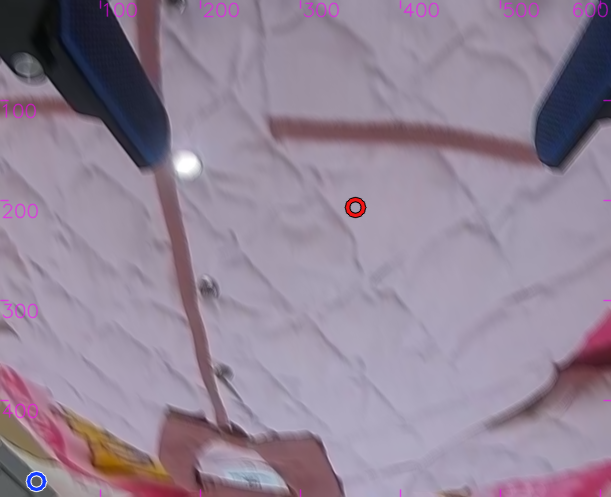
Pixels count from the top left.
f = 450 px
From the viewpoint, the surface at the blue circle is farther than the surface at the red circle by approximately 47.5 inches.
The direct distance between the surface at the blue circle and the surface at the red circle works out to 76.9 inches.
